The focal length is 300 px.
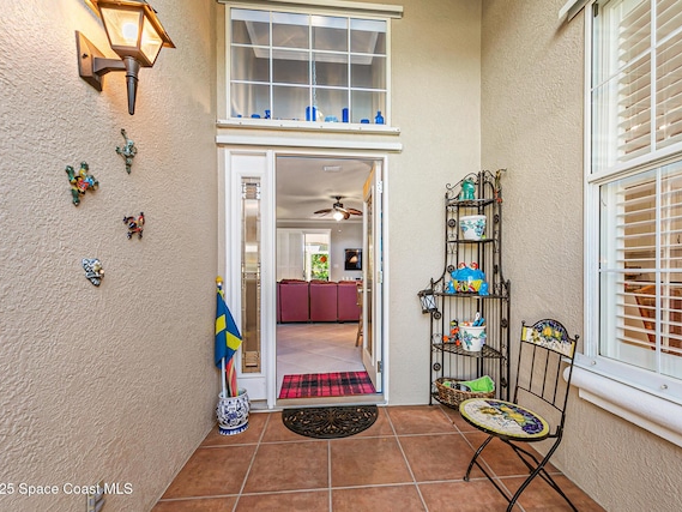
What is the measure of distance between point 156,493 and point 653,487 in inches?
91.0

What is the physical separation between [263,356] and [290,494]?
1.08m

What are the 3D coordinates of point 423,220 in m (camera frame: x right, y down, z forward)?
(0.71, -0.31, 2.54)

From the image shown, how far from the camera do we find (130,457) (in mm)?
1401

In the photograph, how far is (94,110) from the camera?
1.21 metres

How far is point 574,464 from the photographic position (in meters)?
1.60

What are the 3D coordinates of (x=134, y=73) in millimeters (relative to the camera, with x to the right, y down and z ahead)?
(-776, -690, 1175)

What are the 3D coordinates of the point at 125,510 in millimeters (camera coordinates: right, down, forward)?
(-943, 1117, 1367)

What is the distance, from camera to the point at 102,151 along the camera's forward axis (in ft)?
4.08

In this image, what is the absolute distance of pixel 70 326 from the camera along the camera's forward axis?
1.09 meters

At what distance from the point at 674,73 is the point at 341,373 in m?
3.25

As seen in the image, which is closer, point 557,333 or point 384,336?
point 557,333

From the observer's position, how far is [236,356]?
250 centimetres

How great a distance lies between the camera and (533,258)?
1.94 m

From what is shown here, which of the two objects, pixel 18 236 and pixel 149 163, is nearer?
pixel 18 236

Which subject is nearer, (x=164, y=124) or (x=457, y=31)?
(x=164, y=124)

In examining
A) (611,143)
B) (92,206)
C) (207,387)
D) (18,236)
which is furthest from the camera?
(207,387)

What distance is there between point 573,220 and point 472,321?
1.12 meters

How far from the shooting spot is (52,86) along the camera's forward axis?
3.39 feet

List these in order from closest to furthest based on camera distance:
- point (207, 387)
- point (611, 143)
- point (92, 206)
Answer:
point (92, 206) → point (611, 143) → point (207, 387)

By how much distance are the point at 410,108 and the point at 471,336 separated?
1.93m

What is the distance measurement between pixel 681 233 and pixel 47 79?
7.82ft

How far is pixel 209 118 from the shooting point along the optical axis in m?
2.29
